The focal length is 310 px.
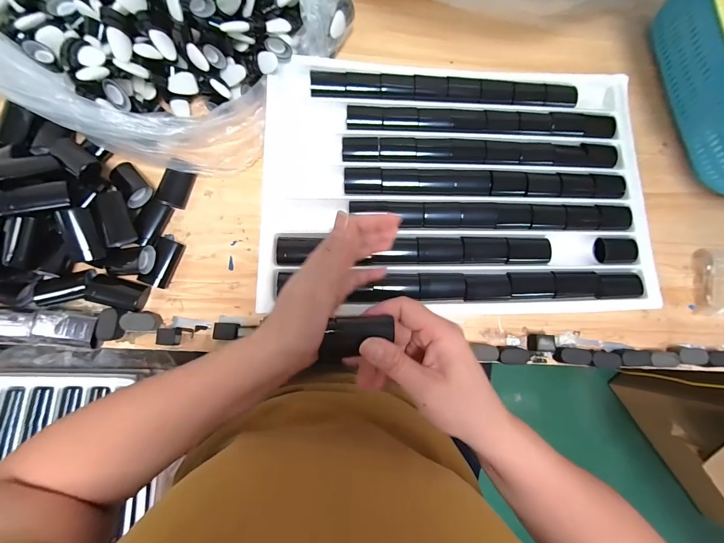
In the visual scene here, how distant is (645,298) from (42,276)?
736mm

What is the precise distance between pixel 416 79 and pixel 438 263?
0.26m

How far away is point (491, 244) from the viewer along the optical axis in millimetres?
395

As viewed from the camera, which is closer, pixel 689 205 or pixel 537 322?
pixel 537 322

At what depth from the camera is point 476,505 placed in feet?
0.64

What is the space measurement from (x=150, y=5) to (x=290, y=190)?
24.9 centimetres

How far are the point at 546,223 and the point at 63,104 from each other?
0.58 metres

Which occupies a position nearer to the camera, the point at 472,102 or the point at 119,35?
the point at 119,35

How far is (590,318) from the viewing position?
406 mm

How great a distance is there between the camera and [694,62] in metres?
0.42

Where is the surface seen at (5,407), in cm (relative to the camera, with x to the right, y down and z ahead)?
(-60.1, 22.9, 52.8)

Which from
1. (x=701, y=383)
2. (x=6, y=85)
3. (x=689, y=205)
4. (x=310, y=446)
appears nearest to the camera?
(x=310, y=446)

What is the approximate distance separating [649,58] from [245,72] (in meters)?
0.62

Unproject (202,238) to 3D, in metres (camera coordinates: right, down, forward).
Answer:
(-0.200, -0.042, 0.394)

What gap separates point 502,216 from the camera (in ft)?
1.33

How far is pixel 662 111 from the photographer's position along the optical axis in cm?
47.4

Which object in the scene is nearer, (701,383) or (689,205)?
(689,205)

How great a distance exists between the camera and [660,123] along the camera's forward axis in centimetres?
47.1

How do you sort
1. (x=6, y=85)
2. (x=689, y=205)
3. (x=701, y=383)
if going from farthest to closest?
(x=701, y=383) > (x=689, y=205) > (x=6, y=85)

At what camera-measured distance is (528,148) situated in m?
0.42

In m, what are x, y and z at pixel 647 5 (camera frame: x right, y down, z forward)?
(0.444, -0.413, 0.485)

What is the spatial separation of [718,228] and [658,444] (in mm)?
1025

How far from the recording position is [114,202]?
0.35 metres
